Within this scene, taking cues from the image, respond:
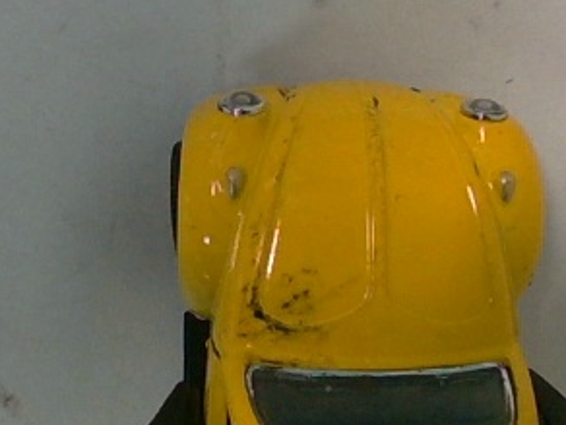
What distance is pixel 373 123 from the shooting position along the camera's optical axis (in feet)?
0.293

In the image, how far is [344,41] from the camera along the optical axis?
11.7 cm

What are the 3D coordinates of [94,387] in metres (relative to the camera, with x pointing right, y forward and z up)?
(-0.027, 0.110, -0.025)

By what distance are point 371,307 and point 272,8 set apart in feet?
0.176

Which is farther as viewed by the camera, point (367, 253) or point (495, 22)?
point (495, 22)

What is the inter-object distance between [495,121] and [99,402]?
0.067 meters

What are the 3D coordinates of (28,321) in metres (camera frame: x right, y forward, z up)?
(-0.037, 0.109, -0.016)

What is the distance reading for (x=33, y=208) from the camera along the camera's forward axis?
11.0 cm

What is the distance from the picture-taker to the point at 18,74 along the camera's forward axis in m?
0.111

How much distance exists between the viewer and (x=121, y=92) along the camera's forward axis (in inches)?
4.43

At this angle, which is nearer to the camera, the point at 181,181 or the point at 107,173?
the point at 181,181

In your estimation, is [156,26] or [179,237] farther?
[156,26]

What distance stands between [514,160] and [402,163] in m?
0.016

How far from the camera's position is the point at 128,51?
0.113 metres

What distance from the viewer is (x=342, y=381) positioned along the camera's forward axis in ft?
0.265

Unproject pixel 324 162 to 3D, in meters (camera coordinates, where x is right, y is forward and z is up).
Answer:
(0.005, 0.086, 0.006)

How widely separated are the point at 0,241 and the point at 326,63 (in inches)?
2.14

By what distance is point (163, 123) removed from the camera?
0.113 m

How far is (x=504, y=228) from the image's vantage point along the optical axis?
9.2 centimetres

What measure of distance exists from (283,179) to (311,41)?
0.038m

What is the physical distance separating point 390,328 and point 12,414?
5.9cm
